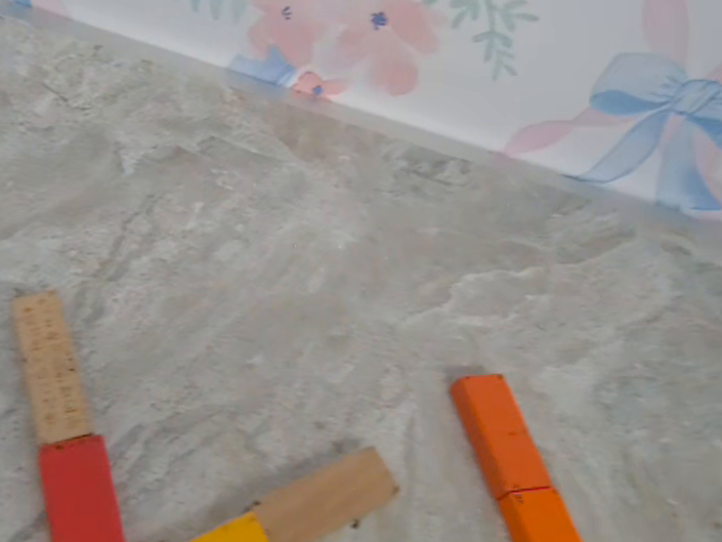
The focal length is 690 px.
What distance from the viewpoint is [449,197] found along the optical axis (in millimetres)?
518

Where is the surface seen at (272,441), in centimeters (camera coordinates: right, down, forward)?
(-4.8, 8.0, 35.4)

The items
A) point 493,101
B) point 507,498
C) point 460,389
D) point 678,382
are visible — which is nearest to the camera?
point 507,498

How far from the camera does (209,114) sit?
1.535 feet

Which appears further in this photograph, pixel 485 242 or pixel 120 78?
pixel 485 242

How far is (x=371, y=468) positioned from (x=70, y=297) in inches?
6.89

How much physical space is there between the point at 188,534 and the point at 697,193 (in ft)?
1.675

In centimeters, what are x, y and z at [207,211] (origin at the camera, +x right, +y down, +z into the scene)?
(-9.8, -3.5, 41.9)

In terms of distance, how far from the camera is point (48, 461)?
28.3 centimetres

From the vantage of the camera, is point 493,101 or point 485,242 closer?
point 485,242

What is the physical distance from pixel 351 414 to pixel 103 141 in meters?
0.219

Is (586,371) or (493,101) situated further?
(493,101)

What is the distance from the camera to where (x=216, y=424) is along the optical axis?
1.131ft

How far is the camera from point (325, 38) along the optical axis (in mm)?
520

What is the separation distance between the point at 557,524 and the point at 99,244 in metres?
0.274

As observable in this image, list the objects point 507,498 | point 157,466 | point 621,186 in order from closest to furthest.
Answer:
point 157,466 → point 507,498 → point 621,186

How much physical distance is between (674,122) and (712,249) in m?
0.095

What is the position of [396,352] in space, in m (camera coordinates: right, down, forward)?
(0.016, 0.044, 0.419)

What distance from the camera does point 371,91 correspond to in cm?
55.5

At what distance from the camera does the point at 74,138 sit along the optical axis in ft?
1.335

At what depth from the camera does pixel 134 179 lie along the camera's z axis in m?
0.409

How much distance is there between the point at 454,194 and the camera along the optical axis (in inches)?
20.58

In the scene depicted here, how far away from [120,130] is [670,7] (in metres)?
0.383
